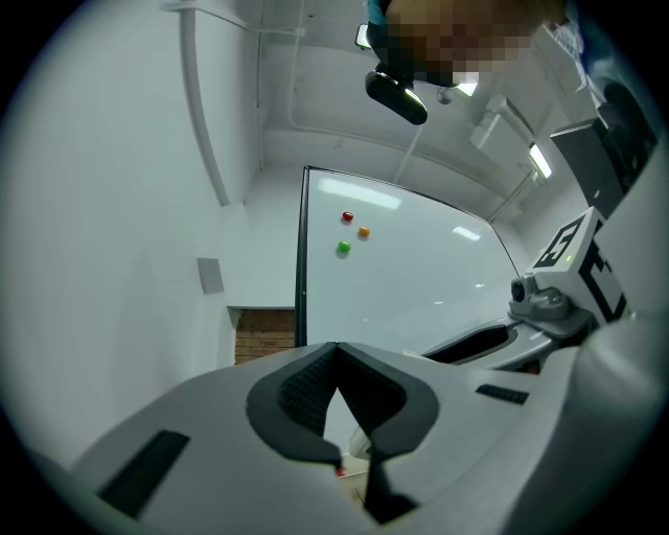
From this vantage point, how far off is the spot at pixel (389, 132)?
Around 58.3 in
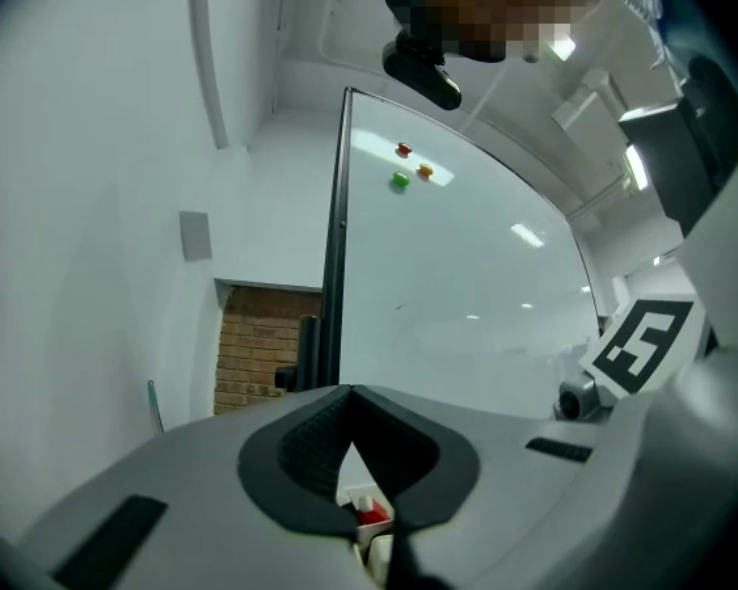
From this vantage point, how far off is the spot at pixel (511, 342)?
Around 11.0 in
